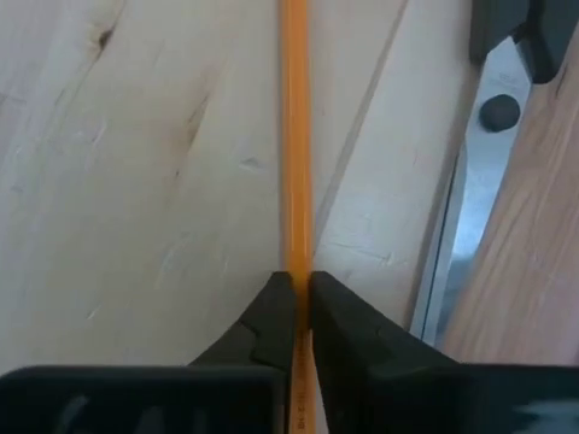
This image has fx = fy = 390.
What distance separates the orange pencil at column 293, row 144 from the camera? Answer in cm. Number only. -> 10.0
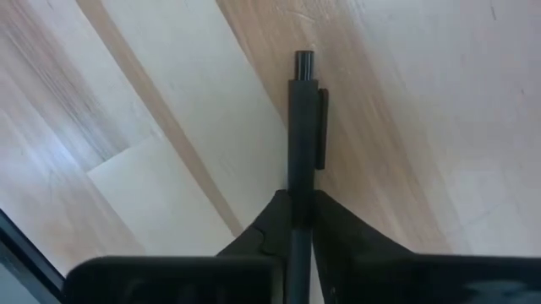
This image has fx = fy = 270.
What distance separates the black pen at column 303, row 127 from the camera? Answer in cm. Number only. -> 9.4
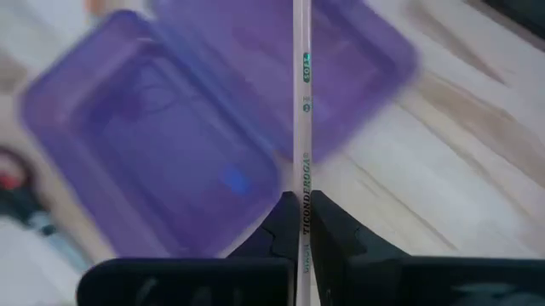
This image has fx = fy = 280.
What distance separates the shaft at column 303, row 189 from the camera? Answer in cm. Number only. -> 10.7
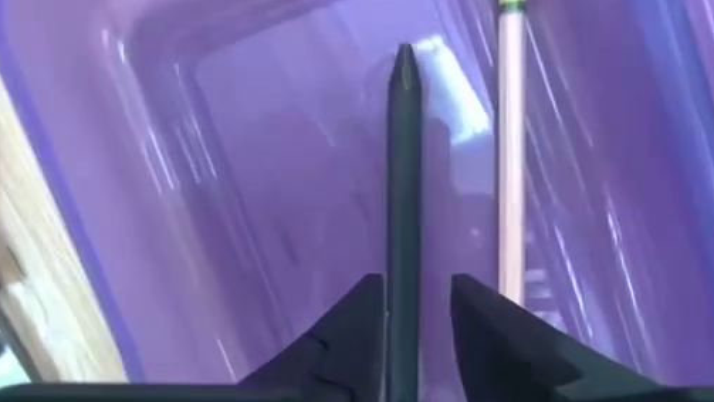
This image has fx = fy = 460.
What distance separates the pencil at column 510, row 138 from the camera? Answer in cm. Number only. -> 12.7
